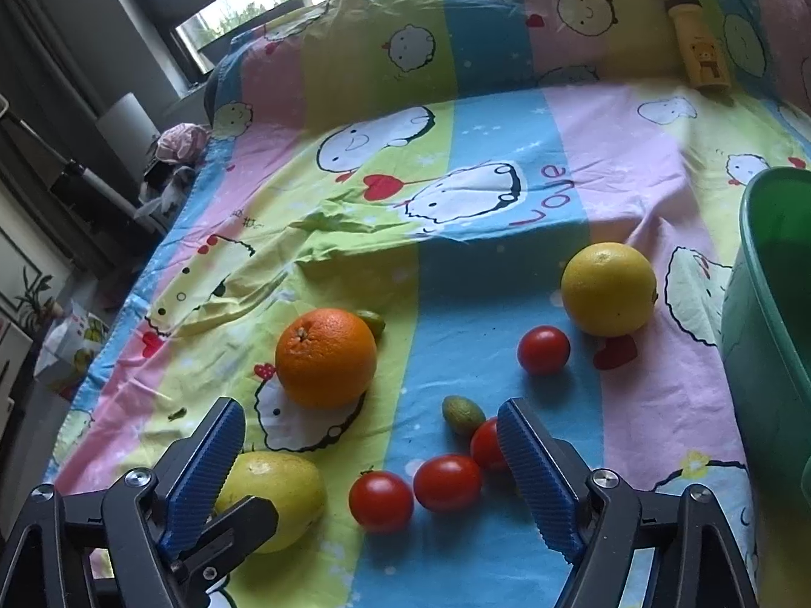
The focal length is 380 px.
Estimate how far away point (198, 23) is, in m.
1.006
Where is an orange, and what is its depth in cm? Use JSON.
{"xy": [326, 358], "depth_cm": 20.4}
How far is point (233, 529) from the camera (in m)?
0.104
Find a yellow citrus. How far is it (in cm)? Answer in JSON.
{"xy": [609, 289], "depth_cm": 16.3}
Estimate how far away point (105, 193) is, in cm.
106.1
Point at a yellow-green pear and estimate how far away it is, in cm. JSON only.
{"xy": [277, 492], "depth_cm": 16.3}
